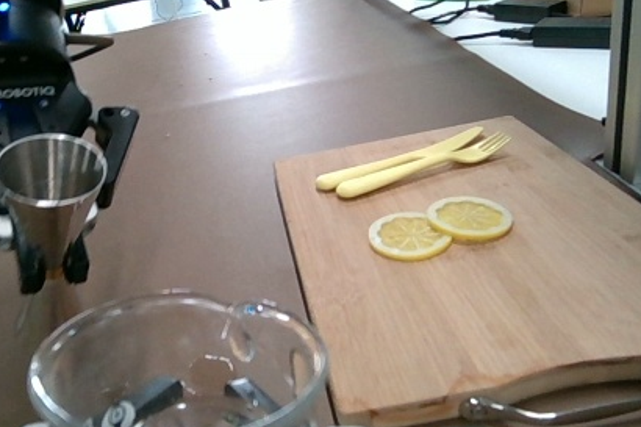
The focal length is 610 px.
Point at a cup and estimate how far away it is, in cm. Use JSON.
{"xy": [174, 399], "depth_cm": 14.5}
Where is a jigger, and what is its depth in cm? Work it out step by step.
Location: (49, 177)
Endpoints: (18, 236), (68, 136)
Span in pixels = √((68 - 18)² + (236 - 136)²) = 112 px
Physical span ≈ 5.0 cm
Distance = focal length × physical span / span in pixels = 610 × 5.0 / 112 = 27.2 cm
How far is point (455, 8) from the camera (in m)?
1.13
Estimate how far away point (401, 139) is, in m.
0.58
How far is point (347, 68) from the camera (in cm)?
90.1
